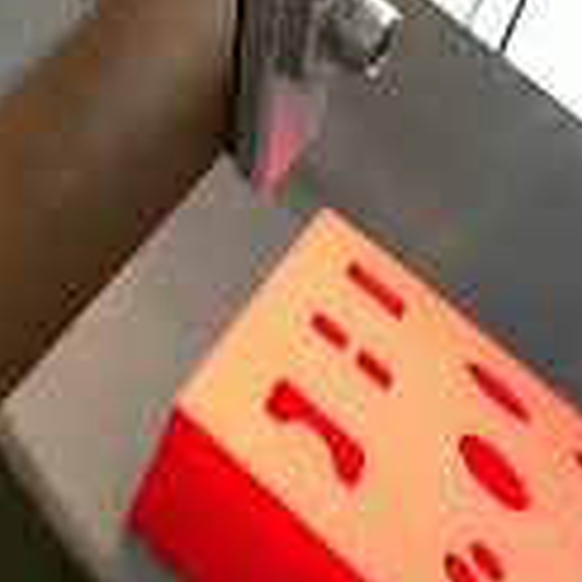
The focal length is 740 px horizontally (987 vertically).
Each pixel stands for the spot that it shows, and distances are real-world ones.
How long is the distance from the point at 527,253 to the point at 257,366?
30.7cm

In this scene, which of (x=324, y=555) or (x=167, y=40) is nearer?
(x=167, y=40)

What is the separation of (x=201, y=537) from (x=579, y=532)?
0.187 meters

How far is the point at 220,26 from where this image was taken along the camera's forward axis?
13.2 cm

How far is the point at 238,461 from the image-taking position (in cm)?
26.8

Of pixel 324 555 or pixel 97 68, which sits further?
pixel 324 555

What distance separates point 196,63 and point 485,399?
12.23 inches

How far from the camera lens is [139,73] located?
0.407 ft

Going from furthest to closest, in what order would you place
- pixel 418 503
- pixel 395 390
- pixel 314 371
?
1. pixel 395 390
2. pixel 314 371
3. pixel 418 503

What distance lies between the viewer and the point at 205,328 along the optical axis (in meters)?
0.410

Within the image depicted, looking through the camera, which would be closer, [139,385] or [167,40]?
[167,40]

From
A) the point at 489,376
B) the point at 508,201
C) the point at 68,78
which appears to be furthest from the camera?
the point at 508,201

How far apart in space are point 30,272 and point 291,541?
0.175m

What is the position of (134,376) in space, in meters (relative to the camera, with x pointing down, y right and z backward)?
(0.031, -0.075, -0.351)

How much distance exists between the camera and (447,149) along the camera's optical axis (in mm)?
577

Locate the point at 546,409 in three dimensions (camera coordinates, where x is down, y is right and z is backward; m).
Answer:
(0.048, 0.139, -0.445)

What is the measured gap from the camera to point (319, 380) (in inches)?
13.09

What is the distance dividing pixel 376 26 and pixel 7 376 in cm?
7.2

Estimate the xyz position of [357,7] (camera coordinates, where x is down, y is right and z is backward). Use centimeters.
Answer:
(-3.3, 1.0, -11.5)

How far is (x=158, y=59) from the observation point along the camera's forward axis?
4.95 inches

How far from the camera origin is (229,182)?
0.556 metres

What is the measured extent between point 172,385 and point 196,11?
0.247 metres

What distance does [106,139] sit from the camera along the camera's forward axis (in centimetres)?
12.0
